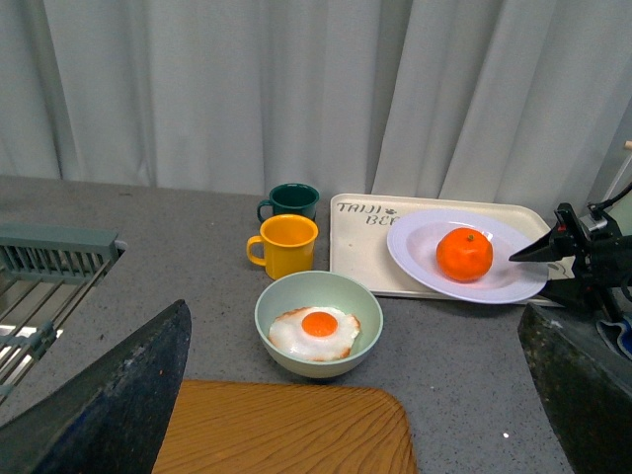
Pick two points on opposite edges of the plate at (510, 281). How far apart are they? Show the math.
Physical span: about 22.5 cm
Edge pixels: (389, 230), (545, 282)
Span in the image = sqrt((545 - 389)^2 + (282 - 230)^2) = 164 px
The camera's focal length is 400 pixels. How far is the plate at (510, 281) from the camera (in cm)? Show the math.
Distance from the camera = focal length * physical span / span in the image = 400 * 22.5 / 164 = 54.9 cm
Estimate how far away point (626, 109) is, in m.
0.622
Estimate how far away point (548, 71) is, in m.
0.595
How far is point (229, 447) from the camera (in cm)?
33.0
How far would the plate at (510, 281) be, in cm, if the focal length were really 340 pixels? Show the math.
Distance from the camera = focal length * physical span / span in the image = 340 * 22.5 / 164 = 46.6 cm
